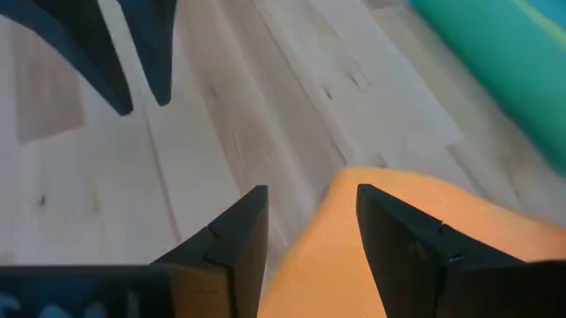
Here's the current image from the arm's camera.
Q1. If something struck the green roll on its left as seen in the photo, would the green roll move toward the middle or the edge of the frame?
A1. the edge

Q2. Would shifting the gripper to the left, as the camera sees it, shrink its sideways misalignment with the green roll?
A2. no

